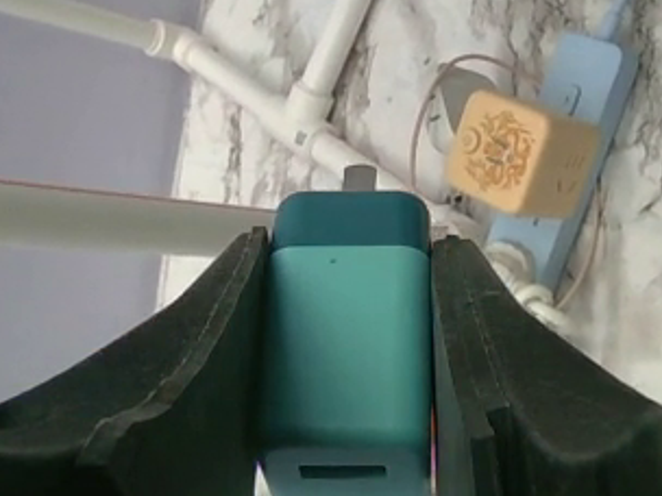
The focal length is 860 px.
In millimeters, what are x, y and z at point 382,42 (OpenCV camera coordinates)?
(38, -153, 625)

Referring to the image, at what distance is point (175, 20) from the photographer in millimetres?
789

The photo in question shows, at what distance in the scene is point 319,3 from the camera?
2.218 ft

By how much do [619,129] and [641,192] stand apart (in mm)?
40

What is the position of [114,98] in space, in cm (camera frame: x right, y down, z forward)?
(-19.2, -13.3, 76.4)

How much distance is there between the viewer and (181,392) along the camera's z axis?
8.5 cm

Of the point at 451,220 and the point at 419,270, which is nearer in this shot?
the point at 419,270

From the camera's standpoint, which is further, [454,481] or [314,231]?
[314,231]

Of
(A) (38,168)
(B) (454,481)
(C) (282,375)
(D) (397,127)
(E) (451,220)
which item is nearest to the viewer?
(B) (454,481)

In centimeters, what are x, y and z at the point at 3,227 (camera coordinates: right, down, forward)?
(-11.9, -0.8, 32.2)

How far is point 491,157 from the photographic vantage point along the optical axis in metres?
0.45

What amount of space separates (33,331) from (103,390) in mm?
709

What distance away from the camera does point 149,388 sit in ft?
0.28

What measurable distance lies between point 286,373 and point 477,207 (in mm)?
445

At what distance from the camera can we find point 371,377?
12.6 cm

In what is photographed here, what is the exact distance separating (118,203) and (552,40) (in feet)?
0.99

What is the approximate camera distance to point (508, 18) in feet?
1.78

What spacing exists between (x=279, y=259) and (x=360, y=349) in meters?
0.02

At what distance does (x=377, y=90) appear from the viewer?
625mm

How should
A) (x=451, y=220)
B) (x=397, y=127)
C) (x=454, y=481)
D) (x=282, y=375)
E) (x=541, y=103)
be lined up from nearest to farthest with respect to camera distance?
(x=454, y=481) < (x=282, y=375) < (x=541, y=103) < (x=451, y=220) < (x=397, y=127)

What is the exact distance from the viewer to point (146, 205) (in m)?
0.36

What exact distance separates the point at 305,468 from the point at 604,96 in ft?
1.26

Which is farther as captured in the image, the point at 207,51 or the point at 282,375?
the point at 207,51
